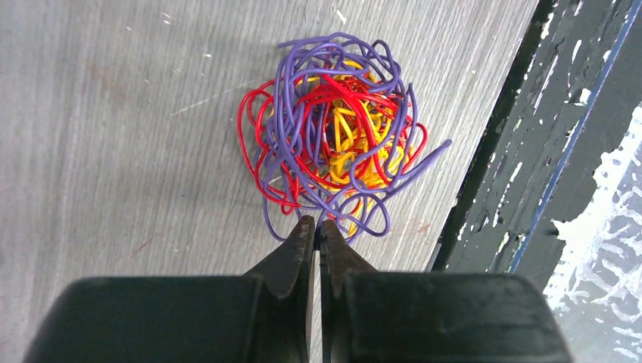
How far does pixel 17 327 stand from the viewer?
0.177 metres

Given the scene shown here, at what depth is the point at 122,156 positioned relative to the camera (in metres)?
0.165

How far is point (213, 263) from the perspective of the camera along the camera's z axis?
19.4 cm

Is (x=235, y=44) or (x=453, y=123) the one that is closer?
(x=235, y=44)

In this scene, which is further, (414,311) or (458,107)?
(458,107)

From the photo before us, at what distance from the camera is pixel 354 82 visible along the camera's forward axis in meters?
0.145

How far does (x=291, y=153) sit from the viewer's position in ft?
0.460

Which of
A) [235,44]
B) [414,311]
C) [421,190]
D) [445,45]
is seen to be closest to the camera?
[414,311]

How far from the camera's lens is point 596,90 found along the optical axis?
22.6 cm

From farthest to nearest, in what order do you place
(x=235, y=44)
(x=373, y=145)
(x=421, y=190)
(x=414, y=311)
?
(x=421, y=190) → (x=235, y=44) → (x=373, y=145) → (x=414, y=311)

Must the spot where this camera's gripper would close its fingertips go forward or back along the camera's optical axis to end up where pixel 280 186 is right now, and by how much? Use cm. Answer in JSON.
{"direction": "forward", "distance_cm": 4.0}

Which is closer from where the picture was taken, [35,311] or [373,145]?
[373,145]

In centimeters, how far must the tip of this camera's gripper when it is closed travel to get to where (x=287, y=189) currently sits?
3.3

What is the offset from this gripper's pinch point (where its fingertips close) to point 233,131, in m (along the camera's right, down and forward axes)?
(-0.044, -0.046, 0.026)

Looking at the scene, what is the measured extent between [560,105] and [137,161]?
0.269 metres

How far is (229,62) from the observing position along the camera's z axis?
0.165 metres

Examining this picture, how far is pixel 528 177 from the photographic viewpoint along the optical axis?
234mm

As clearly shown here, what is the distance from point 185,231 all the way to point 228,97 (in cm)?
7.9

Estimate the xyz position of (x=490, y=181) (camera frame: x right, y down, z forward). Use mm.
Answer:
(119, -1, 229)

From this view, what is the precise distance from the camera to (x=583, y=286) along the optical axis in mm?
282

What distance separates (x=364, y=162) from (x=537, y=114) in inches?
5.95

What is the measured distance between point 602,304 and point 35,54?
0.446 meters

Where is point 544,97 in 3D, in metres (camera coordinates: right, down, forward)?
(0.151, -0.058, 0.219)

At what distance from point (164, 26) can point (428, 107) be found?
150mm

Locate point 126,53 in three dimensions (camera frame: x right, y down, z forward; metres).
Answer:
(-0.092, -0.061, 0.153)

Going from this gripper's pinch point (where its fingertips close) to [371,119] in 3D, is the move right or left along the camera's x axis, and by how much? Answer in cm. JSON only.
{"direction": "right", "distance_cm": 2.6}

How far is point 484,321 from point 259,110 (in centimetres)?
16.0
